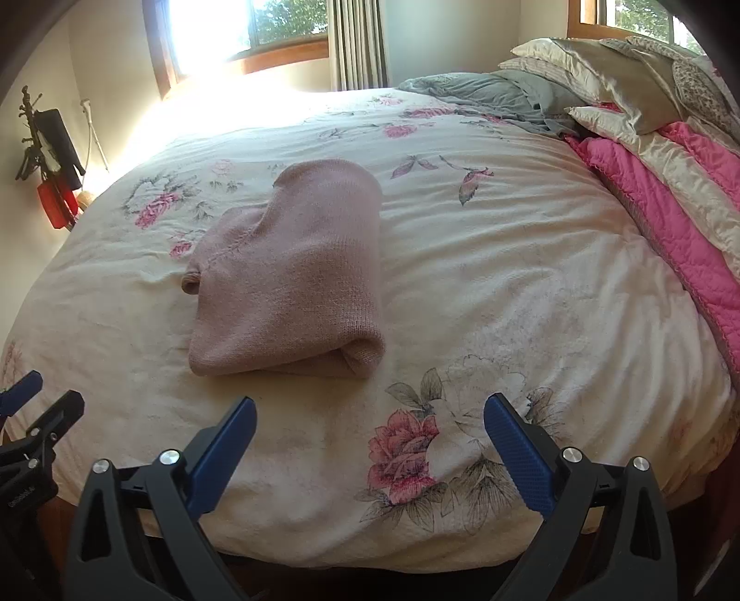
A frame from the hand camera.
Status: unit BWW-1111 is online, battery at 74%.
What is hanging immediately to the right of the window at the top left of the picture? A striped curtain
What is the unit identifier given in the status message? BWW-1111
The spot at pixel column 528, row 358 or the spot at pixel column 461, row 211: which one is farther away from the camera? the spot at pixel column 461, row 211
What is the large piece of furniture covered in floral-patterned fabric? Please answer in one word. Bed
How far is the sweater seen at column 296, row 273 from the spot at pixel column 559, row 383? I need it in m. around 0.279 m
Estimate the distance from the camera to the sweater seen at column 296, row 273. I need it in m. around 0.254 m
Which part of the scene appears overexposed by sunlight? The upper left, near the window
